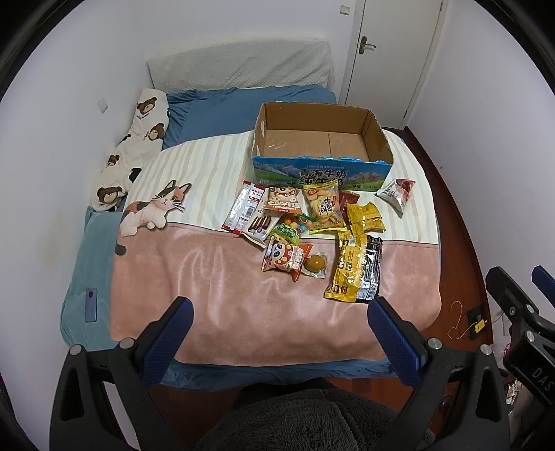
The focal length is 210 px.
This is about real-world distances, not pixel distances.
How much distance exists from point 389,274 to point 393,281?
0.067ft

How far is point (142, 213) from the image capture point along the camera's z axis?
46.5 cm

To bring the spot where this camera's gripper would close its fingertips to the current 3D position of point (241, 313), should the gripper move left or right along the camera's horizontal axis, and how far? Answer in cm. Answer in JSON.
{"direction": "left", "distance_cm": 7.7}

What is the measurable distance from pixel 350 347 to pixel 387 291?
146 mm

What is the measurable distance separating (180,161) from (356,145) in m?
0.522

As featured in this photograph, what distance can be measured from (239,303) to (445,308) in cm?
154.5

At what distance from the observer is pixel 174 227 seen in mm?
455

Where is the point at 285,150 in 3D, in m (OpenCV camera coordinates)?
(0.017, -0.249, 0.573)

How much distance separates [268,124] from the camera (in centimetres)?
59.3

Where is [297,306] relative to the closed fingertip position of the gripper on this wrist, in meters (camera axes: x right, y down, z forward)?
(0.037, 0.107, 0.282)

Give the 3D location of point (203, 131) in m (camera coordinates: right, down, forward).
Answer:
(-0.361, -0.497, 0.868)

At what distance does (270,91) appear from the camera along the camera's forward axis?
1050 millimetres

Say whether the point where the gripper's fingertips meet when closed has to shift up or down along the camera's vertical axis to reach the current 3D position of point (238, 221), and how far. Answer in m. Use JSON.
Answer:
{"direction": "up", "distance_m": 0.069}

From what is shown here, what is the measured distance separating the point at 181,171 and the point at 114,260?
0.308 meters

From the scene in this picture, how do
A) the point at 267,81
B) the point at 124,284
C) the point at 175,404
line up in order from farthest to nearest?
the point at 267,81
the point at 175,404
the point at 124,284

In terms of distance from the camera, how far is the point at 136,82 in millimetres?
840

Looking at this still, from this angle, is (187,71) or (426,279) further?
(187,71)

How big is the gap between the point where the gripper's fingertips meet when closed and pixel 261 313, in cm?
30.3

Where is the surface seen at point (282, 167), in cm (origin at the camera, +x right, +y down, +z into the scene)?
(0.7, -15.3, 45.2)

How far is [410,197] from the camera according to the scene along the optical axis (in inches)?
19.43

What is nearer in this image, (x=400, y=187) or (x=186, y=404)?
(x=400, y=187)

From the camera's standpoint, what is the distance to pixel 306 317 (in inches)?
15.96

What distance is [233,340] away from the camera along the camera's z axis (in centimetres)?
39.1

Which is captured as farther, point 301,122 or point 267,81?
point 267,81

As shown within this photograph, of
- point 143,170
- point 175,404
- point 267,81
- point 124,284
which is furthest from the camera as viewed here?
point 267,81

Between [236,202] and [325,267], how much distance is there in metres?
0.250

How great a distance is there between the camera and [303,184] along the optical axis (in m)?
0.502
